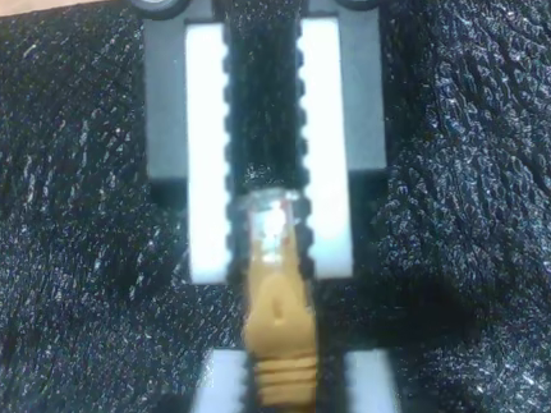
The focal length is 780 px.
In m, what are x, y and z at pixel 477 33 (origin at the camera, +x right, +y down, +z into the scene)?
(0.117, -0.100, 0.447)

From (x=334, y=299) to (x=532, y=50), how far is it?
0.180 m

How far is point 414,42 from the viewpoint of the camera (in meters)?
0.452

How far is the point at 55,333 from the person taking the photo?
454 millimetres

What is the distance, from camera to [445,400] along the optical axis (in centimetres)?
40.1

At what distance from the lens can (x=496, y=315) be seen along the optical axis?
0.407m

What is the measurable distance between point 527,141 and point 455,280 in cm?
8.7

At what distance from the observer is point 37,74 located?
503mm

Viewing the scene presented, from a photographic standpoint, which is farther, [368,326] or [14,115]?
[14,115]

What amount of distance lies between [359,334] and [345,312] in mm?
14

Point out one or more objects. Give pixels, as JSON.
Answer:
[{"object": "cable", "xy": [276, 320]}, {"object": "clear plug", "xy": [271, 232]}]

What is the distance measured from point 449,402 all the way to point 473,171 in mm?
125

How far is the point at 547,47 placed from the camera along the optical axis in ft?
1.431

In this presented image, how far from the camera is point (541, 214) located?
41.5 cm

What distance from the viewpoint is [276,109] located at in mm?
460

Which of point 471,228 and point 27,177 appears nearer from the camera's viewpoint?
point 471,228

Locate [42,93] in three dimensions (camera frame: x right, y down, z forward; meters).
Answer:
(-0.146, -0.071, 0.498)
